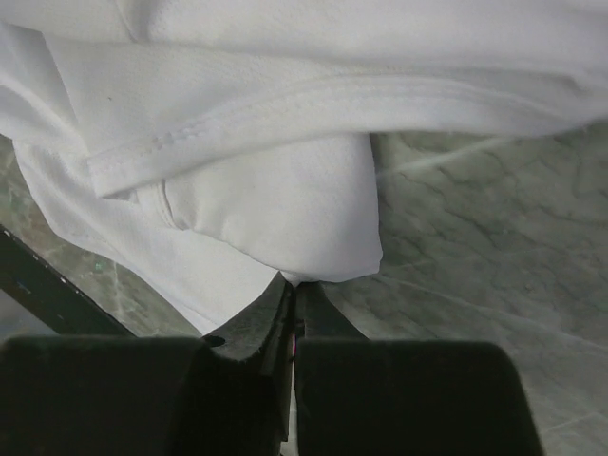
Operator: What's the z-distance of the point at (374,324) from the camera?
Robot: 15.1 cm
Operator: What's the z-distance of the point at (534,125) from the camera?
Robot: 8.4 cm
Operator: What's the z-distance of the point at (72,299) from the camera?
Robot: 29.0 cm
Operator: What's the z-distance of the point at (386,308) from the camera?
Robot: 14.3 cm
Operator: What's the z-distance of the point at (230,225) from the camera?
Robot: 13.1 cm
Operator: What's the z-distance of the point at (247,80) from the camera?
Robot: 10.6 cm
